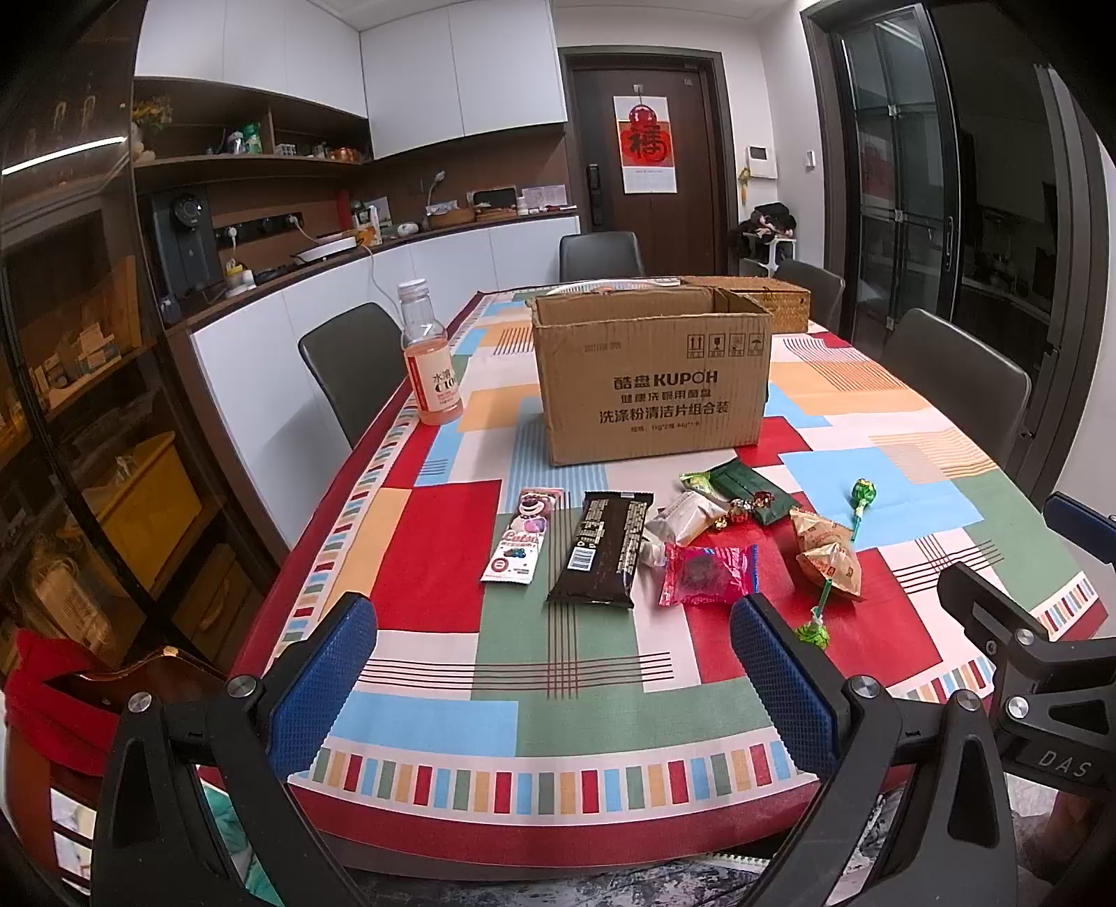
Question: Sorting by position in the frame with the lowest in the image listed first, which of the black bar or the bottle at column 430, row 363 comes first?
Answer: The black bar

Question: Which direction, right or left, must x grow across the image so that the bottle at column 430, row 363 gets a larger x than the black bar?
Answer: Left

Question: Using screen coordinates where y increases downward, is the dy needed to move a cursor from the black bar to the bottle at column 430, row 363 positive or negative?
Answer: Negative

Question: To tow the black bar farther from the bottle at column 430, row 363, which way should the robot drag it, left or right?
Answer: Right

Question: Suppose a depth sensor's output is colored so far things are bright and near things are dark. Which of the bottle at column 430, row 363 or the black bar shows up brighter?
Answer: The bottle

